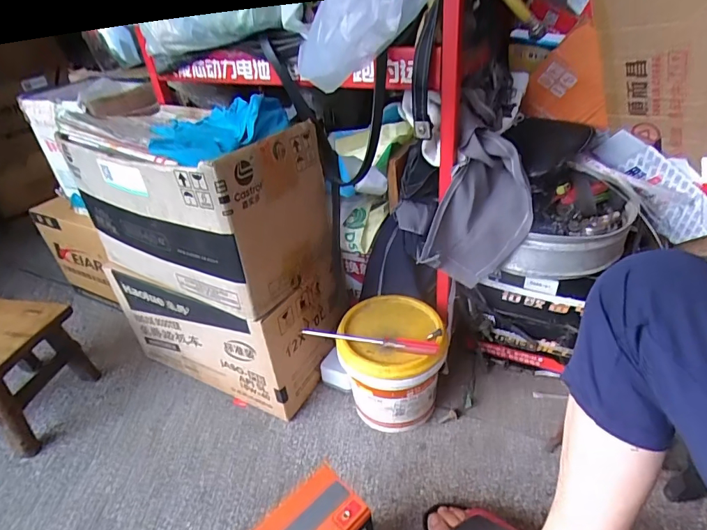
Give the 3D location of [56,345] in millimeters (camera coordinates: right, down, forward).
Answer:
(-607, 165, 905)

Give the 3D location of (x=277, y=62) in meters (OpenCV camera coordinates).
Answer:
(-0.118, -0.314, 0.686)

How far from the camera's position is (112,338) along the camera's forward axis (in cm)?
105.0

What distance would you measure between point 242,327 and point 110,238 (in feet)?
1.09

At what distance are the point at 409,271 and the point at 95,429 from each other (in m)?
0.66

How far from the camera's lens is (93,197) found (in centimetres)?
77.1

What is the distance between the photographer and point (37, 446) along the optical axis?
811mm

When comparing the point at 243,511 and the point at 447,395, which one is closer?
the point at 243,511

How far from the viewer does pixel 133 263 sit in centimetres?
79.9

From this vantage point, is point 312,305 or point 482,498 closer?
point 482,498

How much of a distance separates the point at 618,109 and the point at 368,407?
607 mm

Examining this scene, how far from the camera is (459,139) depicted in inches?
24.99

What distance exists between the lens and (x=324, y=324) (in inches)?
33.07

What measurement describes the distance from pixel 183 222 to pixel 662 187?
2.463ft

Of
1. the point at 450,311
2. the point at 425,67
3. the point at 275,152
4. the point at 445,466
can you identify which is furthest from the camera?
the point at 450,311

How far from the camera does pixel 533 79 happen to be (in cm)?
72.4

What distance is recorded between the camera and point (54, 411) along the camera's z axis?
2.929ft

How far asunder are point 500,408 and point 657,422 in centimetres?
42.0

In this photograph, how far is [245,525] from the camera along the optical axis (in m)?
0.66

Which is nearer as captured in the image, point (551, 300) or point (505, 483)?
point (505, 483)

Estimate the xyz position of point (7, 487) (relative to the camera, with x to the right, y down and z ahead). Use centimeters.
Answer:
(-59.3, 38.2, 75.8)

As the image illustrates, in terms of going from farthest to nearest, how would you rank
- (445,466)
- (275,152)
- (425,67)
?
(445,466) → (275,152) → (425,67)

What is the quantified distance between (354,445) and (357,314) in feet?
0.73
